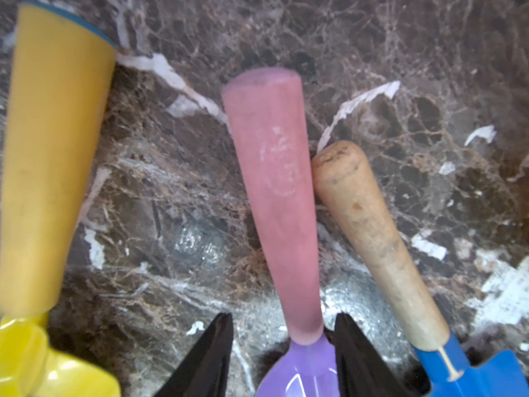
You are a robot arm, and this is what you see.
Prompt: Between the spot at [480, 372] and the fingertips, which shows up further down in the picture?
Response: In the picture, the spot at [480, 372] appears further down.

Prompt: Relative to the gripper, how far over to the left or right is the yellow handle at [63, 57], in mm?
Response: For the yellow handle at [63, 57]: 71 mm to the left.

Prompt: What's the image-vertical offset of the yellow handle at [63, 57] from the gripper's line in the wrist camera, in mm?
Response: It's 93 mm up.

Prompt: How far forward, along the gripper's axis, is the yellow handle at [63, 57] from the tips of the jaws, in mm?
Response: Approx. 21 mm.

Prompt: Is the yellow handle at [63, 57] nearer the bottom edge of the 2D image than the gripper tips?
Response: No.

